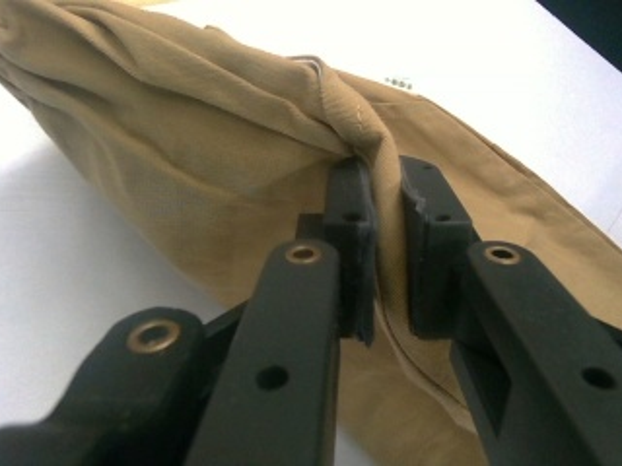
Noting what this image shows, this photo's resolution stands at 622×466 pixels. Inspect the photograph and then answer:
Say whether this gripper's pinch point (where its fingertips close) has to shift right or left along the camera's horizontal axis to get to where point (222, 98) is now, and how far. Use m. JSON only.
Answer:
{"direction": "left", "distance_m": 0.039}

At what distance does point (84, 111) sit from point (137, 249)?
0.075 m

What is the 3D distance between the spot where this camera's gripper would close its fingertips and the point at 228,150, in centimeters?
4.7

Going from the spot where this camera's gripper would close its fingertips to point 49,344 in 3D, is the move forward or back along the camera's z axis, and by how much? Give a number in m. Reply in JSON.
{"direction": "forward", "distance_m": 0.055}

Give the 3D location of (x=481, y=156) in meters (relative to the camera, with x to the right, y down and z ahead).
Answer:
(0.106, -0.048, 0.254)

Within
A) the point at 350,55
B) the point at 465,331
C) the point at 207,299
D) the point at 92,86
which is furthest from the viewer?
the point at 350,55

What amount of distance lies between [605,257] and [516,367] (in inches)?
9.93

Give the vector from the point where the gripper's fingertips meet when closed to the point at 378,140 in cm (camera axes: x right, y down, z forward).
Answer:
(0.3, -2.0, 0.4)

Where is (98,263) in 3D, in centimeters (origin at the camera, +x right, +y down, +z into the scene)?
(-8.6, 1.2, 18.1)

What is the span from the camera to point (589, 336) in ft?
0.185

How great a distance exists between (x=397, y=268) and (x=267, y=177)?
0.052 meters

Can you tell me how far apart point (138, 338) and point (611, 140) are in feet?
1.355

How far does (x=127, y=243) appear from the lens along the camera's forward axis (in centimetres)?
18.9

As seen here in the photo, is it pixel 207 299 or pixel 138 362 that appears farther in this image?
pixel 207 299

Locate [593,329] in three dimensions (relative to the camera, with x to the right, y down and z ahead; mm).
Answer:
(41, 14, 58)

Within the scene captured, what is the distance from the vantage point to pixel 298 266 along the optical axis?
78mm

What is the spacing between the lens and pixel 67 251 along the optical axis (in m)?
0.180

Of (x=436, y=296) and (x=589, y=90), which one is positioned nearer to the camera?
(x=436, y=296)

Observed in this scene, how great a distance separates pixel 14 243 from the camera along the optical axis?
0.177m

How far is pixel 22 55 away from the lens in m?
0.122

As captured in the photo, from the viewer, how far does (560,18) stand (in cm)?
44.1

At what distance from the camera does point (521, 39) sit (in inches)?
15.44

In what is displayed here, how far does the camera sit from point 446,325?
0.091m

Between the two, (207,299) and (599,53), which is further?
(599,53)

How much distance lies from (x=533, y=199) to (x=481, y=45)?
179 millimetres

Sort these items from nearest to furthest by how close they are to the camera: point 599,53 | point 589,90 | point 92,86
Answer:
point 92,86
point 589,90
point 599,53

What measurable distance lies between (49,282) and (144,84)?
95 mm
